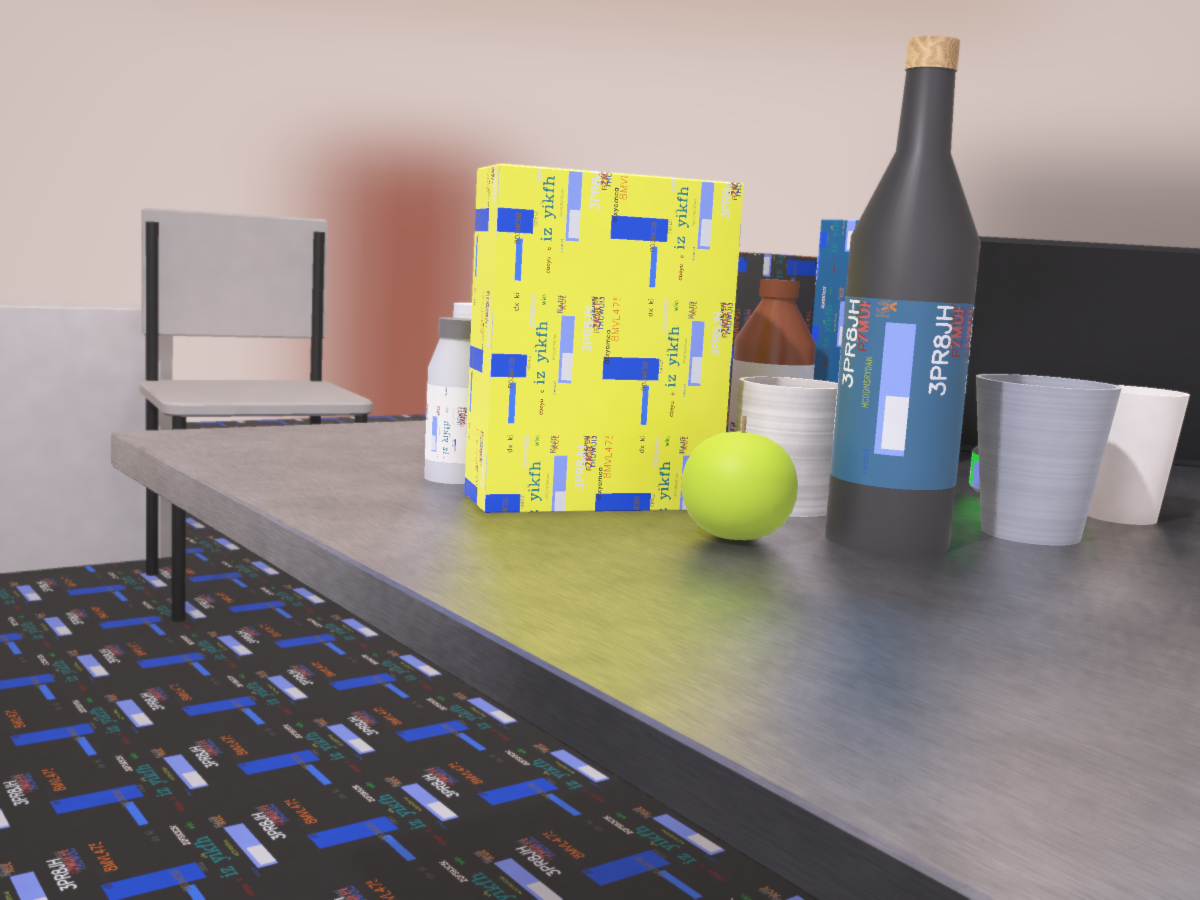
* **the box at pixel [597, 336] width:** 17.2 cm
